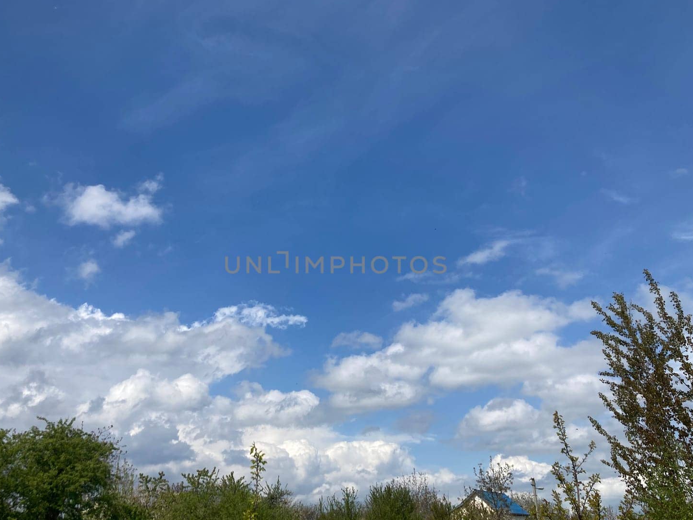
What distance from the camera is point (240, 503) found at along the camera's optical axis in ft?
97.0

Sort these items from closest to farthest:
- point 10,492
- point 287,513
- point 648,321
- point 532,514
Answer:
1. point 532,514
2. point 648,321
3. point 10,492
4. point 287,513

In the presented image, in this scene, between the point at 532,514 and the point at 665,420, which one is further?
the point at 665,420

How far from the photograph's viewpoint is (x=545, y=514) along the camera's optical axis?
436 inches

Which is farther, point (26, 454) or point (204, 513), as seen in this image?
point (204, 513)

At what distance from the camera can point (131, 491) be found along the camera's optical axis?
49538 millimetres

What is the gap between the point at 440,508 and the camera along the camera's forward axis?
36.1m

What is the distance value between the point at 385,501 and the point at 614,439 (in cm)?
1742

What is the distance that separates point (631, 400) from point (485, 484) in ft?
69.4

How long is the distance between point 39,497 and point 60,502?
1074 mm

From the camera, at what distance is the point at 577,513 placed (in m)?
10.4

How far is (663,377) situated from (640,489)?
13.3ft

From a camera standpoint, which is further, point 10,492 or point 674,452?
point 10,492

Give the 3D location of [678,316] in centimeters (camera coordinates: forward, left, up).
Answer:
(1741, -1095, -185)

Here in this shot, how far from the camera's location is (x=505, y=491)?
34.8 meters

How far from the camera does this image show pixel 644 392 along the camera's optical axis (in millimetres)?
16597

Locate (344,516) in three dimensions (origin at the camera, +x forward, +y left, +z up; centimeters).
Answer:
(3204, 13, -1585)

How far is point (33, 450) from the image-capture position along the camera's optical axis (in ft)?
89.1

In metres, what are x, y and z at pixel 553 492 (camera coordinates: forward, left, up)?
(10.68, -4.21, -4.73)

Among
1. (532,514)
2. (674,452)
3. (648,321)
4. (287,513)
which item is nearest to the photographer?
(532,514)

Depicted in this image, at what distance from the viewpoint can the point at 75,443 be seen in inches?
1106

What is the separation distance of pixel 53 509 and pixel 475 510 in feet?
82.3

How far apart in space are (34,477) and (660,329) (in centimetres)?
2872
